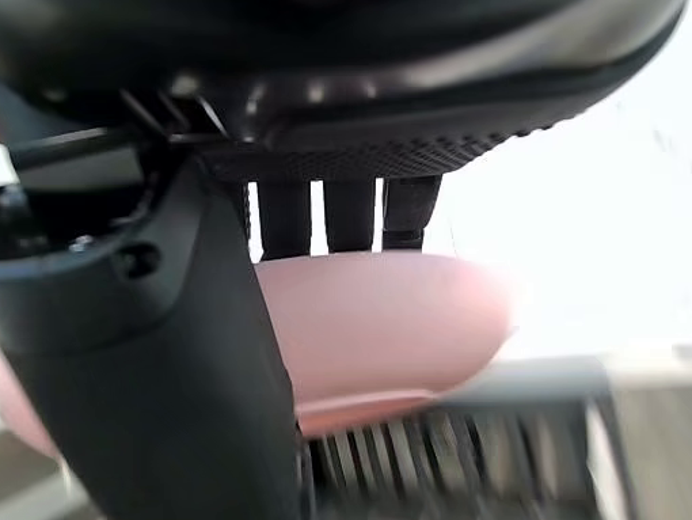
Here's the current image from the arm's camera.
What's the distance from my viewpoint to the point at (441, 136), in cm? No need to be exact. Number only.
6

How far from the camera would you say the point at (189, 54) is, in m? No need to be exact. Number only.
0.05

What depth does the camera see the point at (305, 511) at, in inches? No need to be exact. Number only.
3

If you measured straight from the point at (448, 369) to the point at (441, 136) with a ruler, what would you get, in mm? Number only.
78

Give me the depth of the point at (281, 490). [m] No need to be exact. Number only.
0.06

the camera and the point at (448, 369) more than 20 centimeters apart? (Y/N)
N

